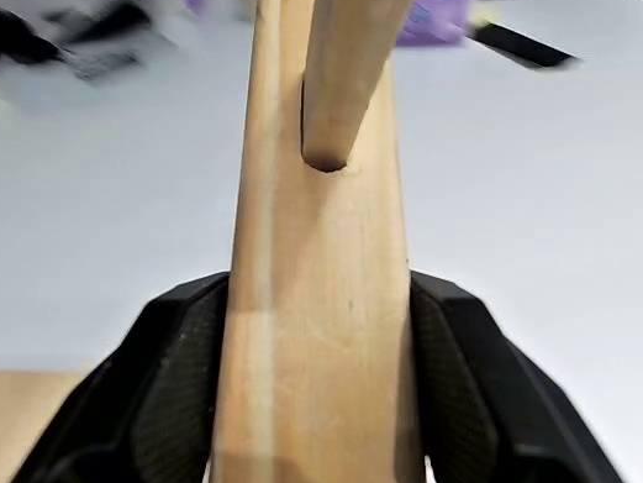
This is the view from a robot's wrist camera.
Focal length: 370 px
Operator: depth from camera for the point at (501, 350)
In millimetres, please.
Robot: around 61 mm
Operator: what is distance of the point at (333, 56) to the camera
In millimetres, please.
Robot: around 63 mm
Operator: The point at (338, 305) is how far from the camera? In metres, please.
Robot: around 0.080 m
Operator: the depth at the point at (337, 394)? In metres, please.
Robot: around 0.073 m
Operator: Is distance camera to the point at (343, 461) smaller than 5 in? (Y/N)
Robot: Y
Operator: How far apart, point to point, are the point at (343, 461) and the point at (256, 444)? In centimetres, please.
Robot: around 1.7 cm
